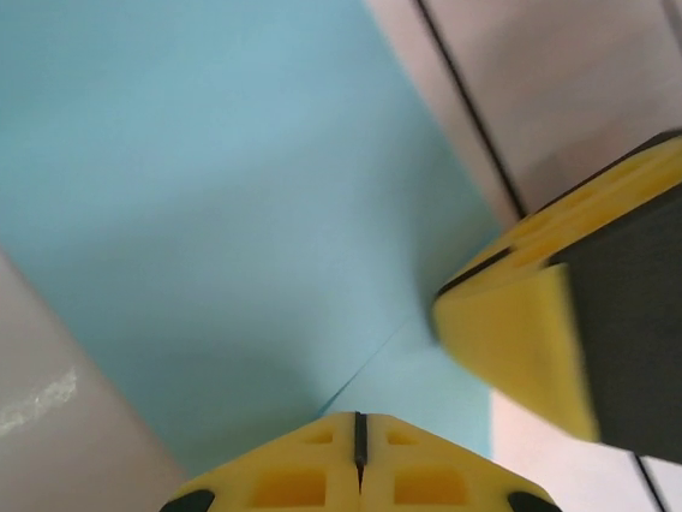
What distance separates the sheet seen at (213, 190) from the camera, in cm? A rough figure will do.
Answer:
~10 centimetres
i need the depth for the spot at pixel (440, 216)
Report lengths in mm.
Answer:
~123 millimetres
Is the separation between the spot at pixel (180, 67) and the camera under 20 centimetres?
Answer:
yep
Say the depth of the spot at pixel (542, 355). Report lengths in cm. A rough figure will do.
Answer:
~9 centimetres
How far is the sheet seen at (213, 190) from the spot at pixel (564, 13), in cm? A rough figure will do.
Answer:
~12 centimetres
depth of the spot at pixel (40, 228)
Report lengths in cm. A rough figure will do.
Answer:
~9 centimetres
